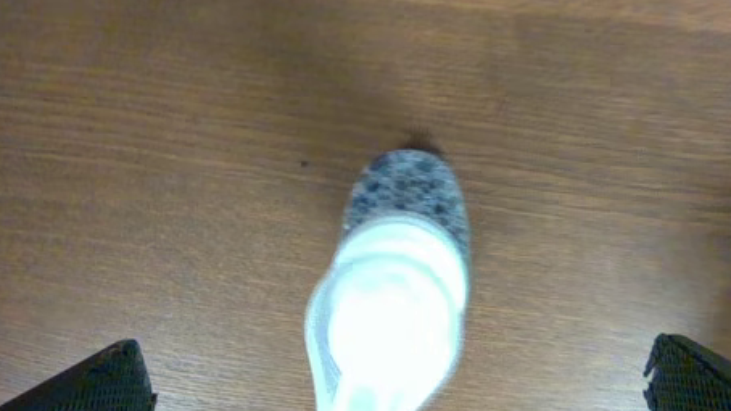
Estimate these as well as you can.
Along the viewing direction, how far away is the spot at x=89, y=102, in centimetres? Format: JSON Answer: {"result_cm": 30.4}
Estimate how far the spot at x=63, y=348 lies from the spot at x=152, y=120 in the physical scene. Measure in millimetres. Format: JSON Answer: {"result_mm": 144}
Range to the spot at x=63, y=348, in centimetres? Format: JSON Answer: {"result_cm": 32.0}
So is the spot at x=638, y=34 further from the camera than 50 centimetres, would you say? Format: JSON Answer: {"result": false}
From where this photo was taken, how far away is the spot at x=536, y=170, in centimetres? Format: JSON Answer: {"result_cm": 27.0}
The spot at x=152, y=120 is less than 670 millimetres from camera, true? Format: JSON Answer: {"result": true}
